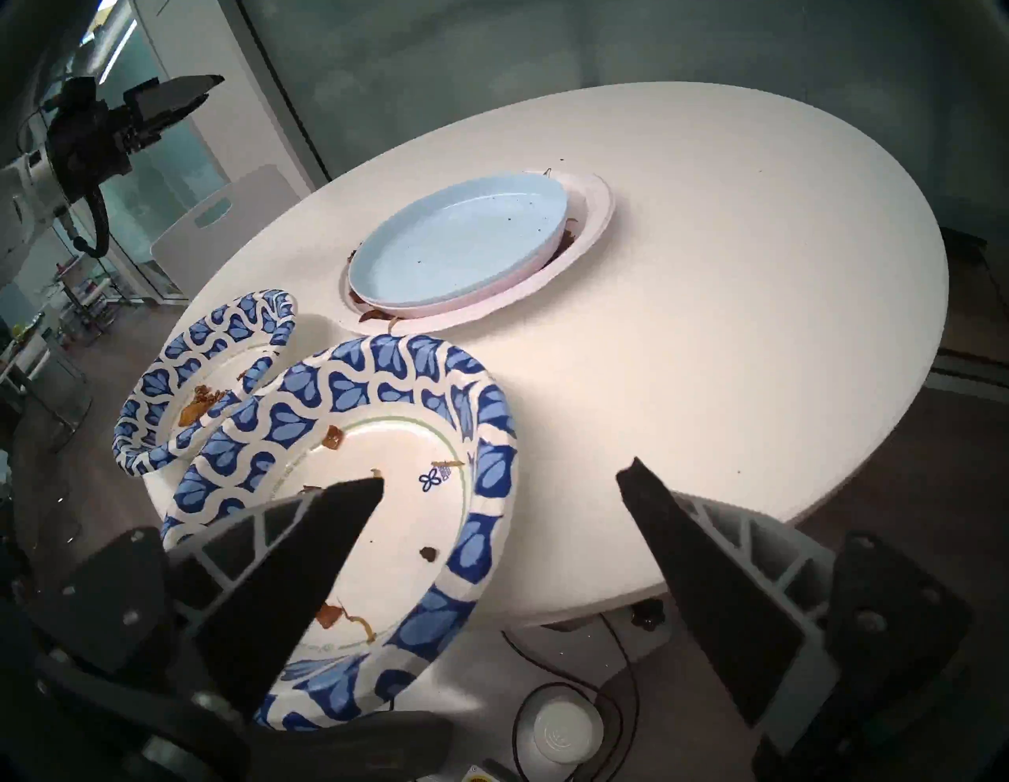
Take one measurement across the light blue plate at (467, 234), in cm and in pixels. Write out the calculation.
True size ≈ 18.4 cm
Edge pixels: (350, 282), (566, 197)
Size in pixels = √((566 − 350)² + (282 − 197)²) = 232 px
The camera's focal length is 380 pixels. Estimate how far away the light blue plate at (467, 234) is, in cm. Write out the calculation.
Depth = focal length × true size / size in pixels = 380 × 18.4 / 232 = 30.1 cm
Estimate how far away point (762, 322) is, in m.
0.19
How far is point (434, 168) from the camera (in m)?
0.56
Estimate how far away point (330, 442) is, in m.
0.22
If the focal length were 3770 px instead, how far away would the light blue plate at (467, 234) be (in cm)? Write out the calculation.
Depth = focal length × true size / size in pixels = 3770 × 18.4 / 232 = 299.0 cm
